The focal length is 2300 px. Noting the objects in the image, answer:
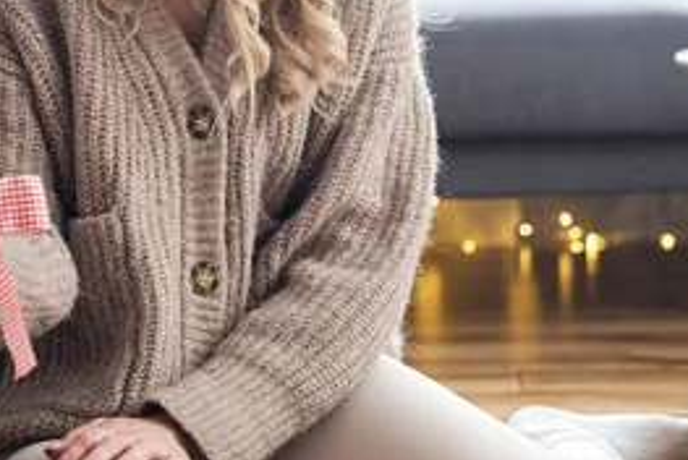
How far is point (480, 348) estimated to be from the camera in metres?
3.32

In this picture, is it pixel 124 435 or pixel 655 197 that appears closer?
pixel 124 435

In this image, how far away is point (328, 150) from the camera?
6.60ft

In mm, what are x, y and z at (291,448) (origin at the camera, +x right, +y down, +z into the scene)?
(-45, 185, 1963)

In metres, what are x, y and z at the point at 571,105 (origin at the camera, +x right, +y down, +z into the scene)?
(0.35, -0.19, 3.54)

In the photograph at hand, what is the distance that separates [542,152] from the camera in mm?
3591

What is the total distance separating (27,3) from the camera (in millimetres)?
1907

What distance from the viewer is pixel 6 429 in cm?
188

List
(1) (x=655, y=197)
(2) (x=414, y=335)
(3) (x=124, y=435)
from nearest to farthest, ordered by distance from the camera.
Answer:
(3) (x=124, y=435)
(2) (x=414, y=335)
(1) (x=655, y=197)

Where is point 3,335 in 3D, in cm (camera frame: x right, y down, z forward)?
(-26, 8, 174)

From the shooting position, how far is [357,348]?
1.93 m

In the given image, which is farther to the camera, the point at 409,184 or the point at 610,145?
the point at 610,145

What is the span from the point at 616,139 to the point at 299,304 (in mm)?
1750

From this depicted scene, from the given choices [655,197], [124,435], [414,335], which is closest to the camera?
[124,435]

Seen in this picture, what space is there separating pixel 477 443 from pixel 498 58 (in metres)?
1.62

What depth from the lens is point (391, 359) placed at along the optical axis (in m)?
2.03

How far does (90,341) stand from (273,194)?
212mm

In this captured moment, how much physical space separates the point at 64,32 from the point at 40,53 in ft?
0.11

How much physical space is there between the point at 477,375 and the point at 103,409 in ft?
4.27

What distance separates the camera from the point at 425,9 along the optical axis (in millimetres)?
3580

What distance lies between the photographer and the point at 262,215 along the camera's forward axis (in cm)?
200

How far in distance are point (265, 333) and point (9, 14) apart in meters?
0.34

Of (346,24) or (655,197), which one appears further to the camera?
(655,197)
